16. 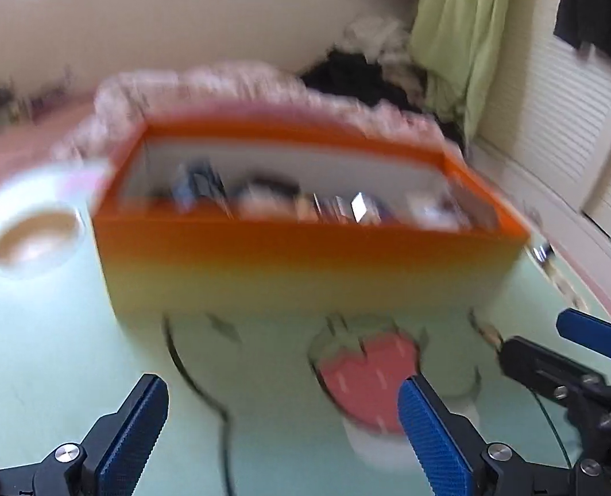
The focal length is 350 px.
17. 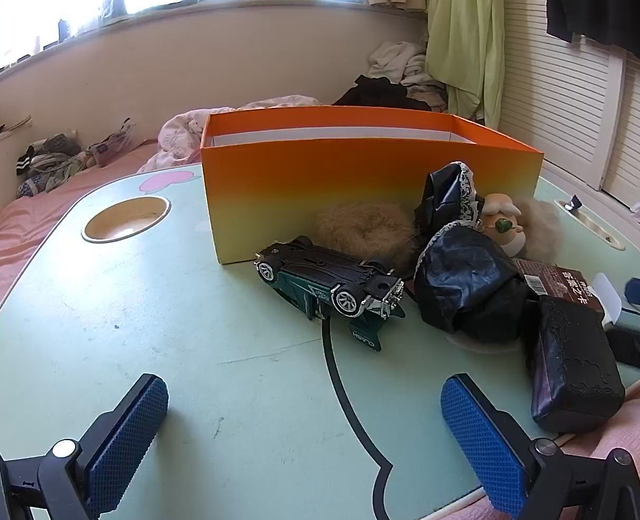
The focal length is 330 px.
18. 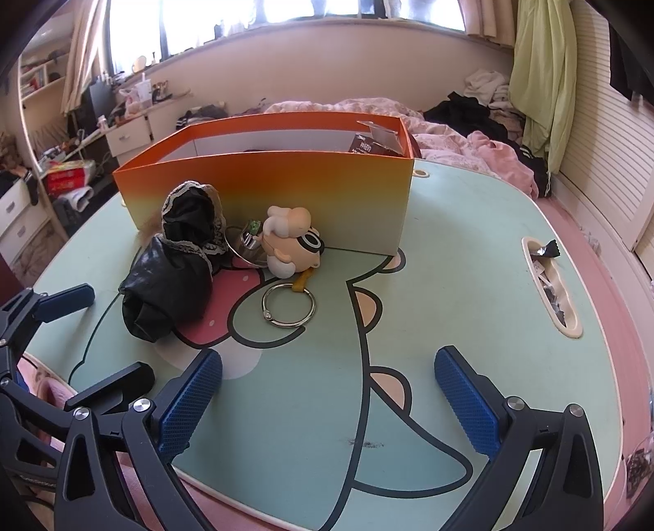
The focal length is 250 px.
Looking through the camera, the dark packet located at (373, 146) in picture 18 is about 18.8cm away.
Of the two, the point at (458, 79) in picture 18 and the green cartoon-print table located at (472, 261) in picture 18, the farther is the point at (458, 79) in picture 18.
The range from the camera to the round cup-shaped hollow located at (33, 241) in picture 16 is 20.7cm.
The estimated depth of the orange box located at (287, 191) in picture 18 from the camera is 15.4cm.
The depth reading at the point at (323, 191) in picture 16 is 27.9cm.
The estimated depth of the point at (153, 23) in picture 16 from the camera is 99.5cm.
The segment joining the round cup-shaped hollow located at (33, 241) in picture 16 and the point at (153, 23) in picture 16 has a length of 117.8cm.
